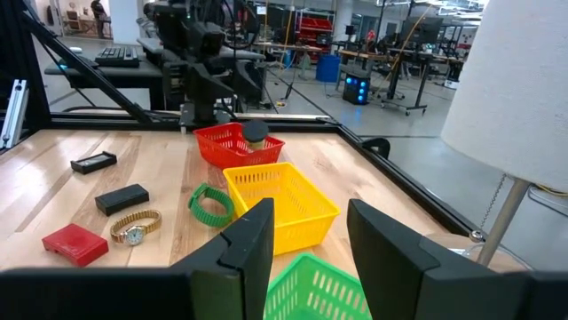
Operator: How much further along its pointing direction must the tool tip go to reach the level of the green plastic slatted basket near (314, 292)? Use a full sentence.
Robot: The approach-axis offset between the TCP and the green plastic slatted basket near (314, 292) is 4.8 in.
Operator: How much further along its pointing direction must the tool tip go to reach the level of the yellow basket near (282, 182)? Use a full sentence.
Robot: The approach-axis offset between the TCP and the yellow basket near (282, 182) is 13.2 in.
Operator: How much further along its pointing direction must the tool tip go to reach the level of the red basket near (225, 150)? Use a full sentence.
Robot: The approach-axis offset between the TCP and the red basket near (225, 150) is 14.8 in.
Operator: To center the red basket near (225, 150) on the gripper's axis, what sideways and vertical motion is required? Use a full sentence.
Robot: To line the gripper up with the red basket near (225, 150) in its own frame, it should move 4.4 in left and 3.9 in down.
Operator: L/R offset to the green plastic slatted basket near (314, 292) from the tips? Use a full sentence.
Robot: Taken left-right from the claw, the green plastic slatted basket near (314, 292) is located 0.7 in right.
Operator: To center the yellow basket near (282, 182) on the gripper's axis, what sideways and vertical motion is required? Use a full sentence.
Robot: In the tool frame, pointing the fingers straight at the yellow basket near (282, 182) calls for a shift of 0.6 in left and 5.5 in down.
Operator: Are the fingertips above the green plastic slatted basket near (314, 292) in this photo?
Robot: Yes.
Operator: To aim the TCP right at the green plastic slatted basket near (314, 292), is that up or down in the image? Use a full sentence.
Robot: Per the wrist feed, pointing the jaws at the green plastic slatted basket near (314, 292) needs a move down.
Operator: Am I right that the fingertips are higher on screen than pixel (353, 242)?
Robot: Yes.
